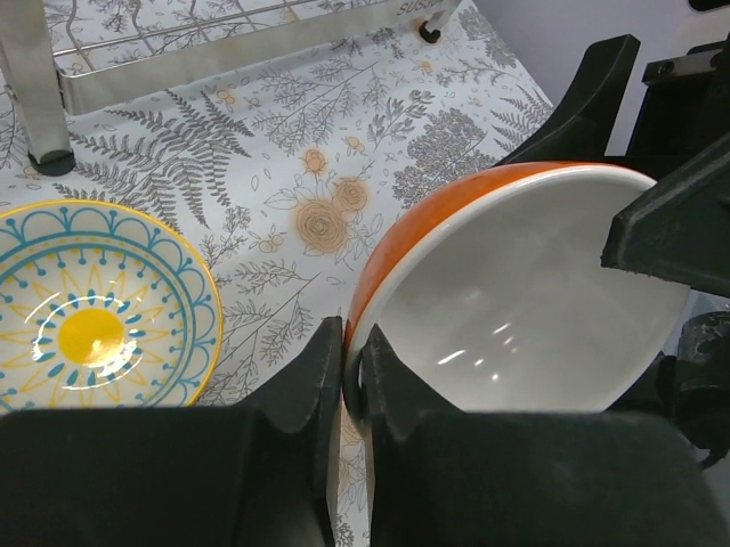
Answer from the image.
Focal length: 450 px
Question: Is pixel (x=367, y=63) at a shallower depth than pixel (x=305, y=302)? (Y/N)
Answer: N

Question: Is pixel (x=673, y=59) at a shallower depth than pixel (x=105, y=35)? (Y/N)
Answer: Y

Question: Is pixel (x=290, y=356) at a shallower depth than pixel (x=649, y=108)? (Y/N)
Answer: N

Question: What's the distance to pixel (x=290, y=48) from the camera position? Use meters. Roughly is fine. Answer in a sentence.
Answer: Pixel (x=290, y=48) is at a depth of 0.31 m.

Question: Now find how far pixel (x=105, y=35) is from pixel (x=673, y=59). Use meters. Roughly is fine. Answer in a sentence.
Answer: The 3D distance between pixel (x=673, y=59) and pixel (x=105, y=35) comes to 0.34 m.

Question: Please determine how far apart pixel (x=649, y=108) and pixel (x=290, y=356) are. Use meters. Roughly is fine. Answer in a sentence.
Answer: The Euclidean distance from pixel (x=649, y=108) to pixel (x=290, y=356) measures 0.24 m.

